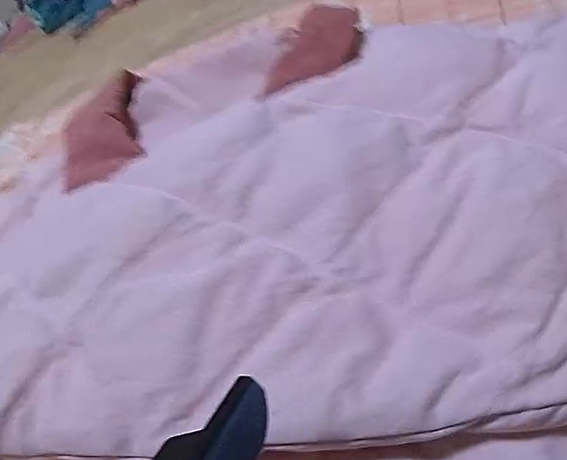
Say whether the point at (17, 49) is located less than 600 millimetres from the camera that shot this. True or false?
Answer: false
What's the as-the-crow-flies distance from the point at (239, 32) to the point at (353, 42)? Report lengths in mm. A rough figure will do.
Answer: 244 millimetres
How far back from the lens is the point at (353, 42)? Report lengths in mm. A rough figure will do.
Answer: 307 millimetres
Which lies at the greater depth: the point at (406, 403) or the point at (105, 269)?
Answer: the point at (105, 269)
Check: the point at (140, 449) nearer than 330 millimetres to camera? True or false?
Answer: true
Estimate the distance that separates the point at (17, 49) and the point at (406, 403). Report lengths in mm. A rough figure will do.
Answer: 1629 millimetres
What's the distance from my viewpoint to the point at (239, 32)? Report lengths in mm. A rough figure will do.
Answer: 516 millimetres
Distance between the point at (140, 449) and the point at (533, 292) please
Report lengths in mm. A rough figure will do.
Answer: 129 millimetres
